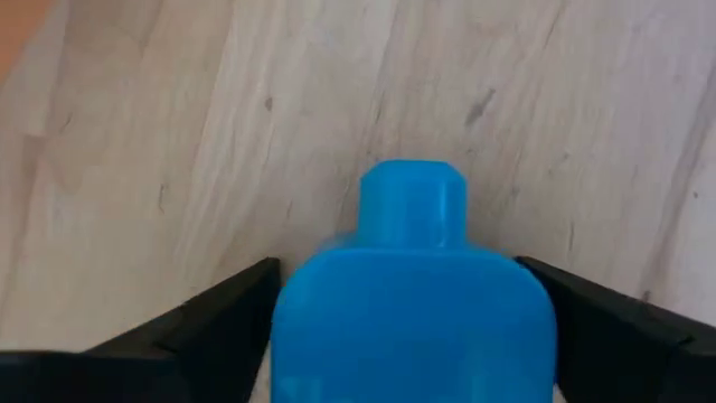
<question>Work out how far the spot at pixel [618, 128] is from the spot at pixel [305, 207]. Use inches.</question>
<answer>3.7 in</answer>
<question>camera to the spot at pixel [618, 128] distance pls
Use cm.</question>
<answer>10.5 cm</answer>
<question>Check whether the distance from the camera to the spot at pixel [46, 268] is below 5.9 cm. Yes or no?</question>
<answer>no</answer>
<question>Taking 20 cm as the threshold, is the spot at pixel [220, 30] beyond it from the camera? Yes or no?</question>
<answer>no</answer>
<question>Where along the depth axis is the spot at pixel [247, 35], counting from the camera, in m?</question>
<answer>0.102 m</answer>
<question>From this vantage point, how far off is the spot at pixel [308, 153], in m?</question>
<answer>0.105 m</answer>
